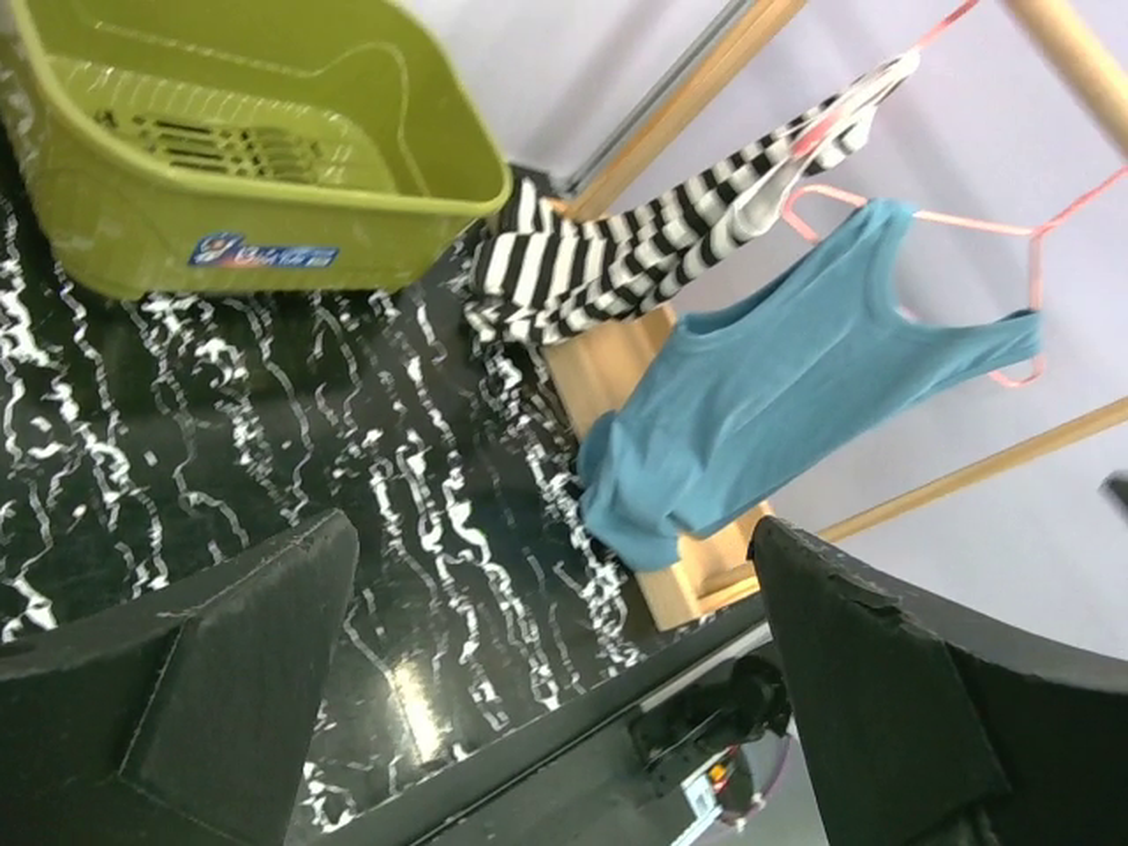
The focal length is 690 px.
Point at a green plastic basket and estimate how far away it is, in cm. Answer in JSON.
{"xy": [208, 145], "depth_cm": 64.9}
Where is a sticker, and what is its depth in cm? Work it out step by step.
Pixel: (224, 247)
Edge pixels: (194, 251), (339, 251)
Apparent span = 339 - 194 = 145 px
True span ~ 11.5 cm
Depth = focal length * true span / apparent span = 690 * 11.5 / 145 = 54.7 cm
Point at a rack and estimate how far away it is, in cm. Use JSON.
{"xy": [596, 369], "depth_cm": 81.7}
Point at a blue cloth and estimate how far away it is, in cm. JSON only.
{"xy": [762, 383], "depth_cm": 67.7}
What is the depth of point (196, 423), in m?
0.537
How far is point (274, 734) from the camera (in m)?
0.105
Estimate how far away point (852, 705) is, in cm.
10.0
